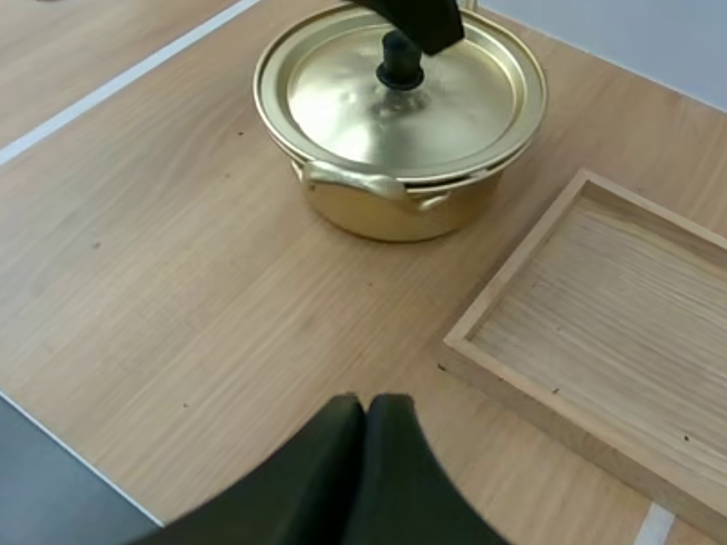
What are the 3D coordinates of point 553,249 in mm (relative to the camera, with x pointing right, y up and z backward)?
(114, 14, -413)

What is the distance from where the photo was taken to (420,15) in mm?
318

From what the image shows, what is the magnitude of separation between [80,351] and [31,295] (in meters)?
0.051

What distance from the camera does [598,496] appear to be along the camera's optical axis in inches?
13.11

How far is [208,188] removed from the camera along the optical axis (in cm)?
45.9

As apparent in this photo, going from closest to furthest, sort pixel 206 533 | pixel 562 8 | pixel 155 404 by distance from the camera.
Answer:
pixel 206 533, pixel 155 404, pixel 562 8

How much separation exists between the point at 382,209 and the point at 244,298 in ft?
0.305

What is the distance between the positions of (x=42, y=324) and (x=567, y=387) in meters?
0.281

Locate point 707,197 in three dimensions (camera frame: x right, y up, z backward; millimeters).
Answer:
(231, 50, -448)

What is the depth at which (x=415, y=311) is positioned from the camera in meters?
0.400

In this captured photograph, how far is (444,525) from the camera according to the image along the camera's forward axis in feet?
0.243

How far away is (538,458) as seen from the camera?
1.135 feet

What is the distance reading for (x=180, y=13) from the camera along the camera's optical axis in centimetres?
57.2

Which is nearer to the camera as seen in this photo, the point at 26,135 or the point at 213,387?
the point at 213,387

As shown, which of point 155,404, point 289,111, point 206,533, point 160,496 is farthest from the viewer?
point 289,111

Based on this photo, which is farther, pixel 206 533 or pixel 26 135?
pixel 26 135

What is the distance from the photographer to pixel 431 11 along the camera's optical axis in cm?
31.8

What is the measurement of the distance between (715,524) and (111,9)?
55.3cm

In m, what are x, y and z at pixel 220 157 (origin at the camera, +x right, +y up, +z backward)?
(-0.093, 0.077, -0.476)

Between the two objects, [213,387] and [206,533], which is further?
[213,387]

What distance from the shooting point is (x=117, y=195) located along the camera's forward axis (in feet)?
1.498

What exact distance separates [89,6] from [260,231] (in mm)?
282

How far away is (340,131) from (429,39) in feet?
0.242
